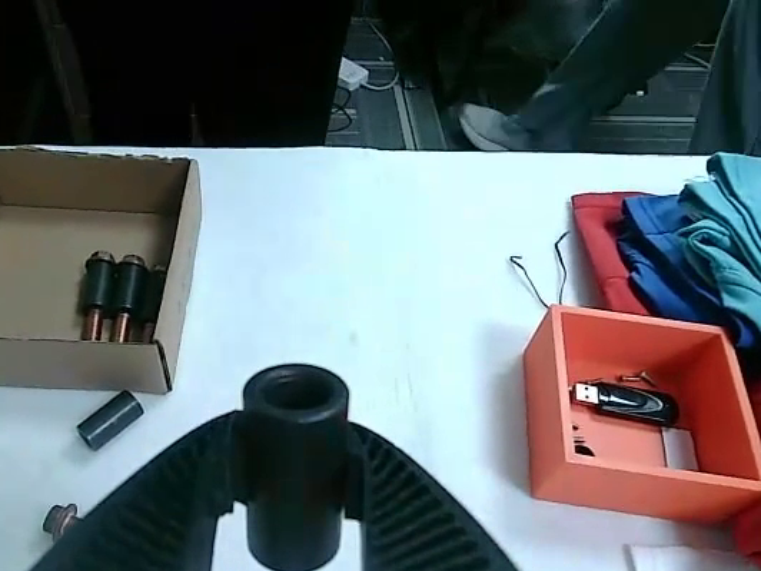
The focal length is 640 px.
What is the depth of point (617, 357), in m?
0.394
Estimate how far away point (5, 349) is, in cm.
34.8
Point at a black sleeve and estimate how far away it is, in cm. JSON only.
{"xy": [296, 494], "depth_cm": 12.5}
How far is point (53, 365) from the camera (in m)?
0.360
